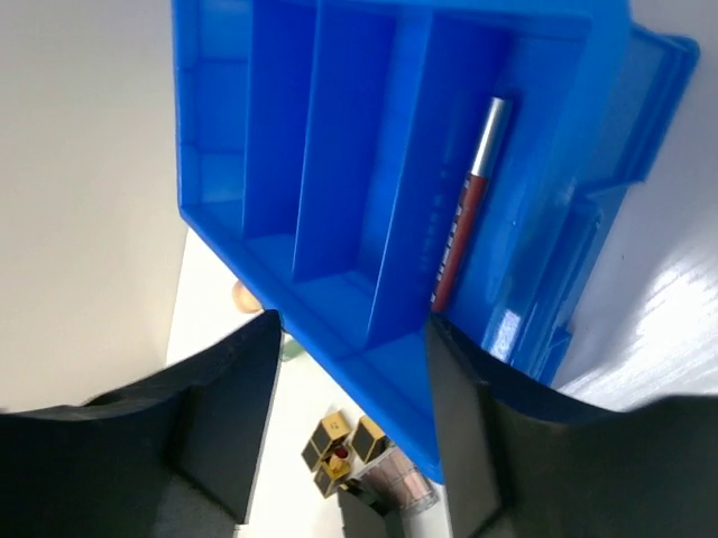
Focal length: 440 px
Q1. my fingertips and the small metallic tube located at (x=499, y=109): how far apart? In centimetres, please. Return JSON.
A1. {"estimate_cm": 13.8}

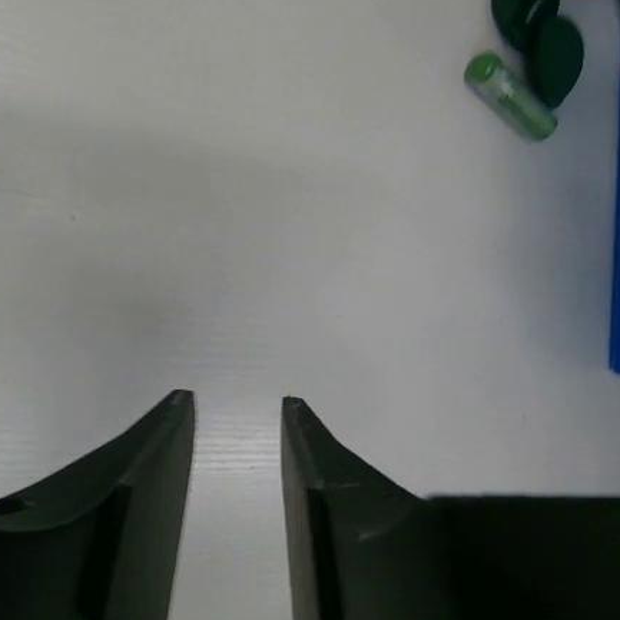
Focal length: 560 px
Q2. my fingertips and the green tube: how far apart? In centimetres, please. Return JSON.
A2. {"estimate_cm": 27.4}

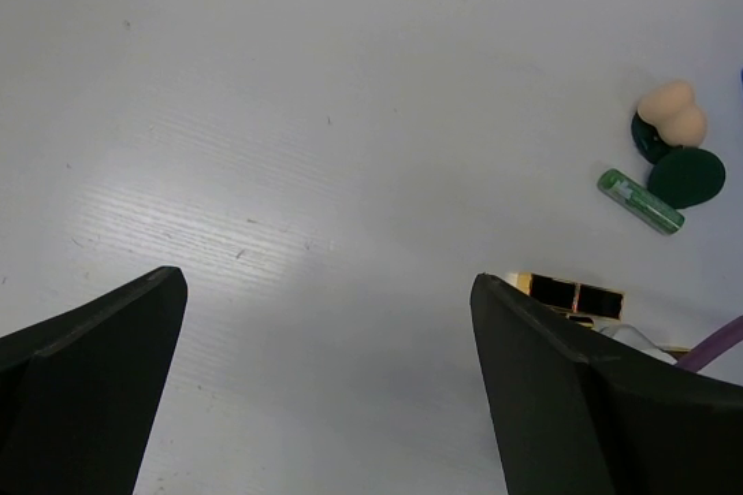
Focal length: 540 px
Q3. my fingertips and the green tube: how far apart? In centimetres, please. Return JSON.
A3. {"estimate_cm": 34.0}

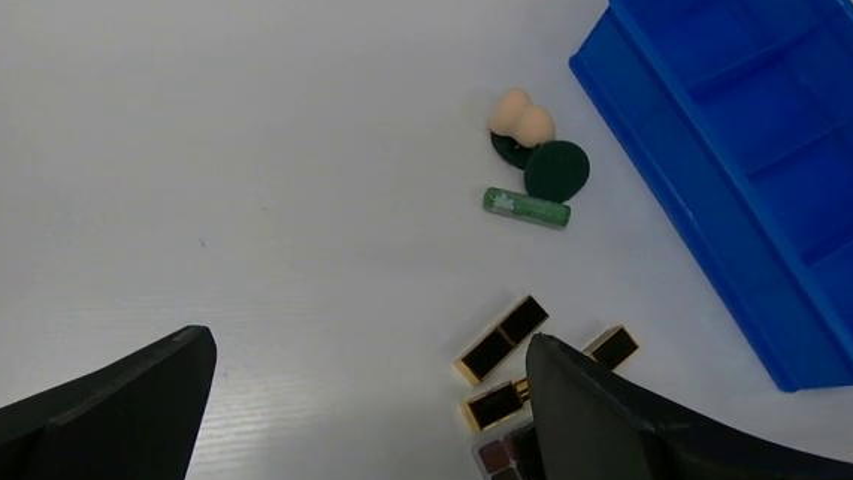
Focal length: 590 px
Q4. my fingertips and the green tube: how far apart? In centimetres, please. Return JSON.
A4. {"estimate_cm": 33.2}

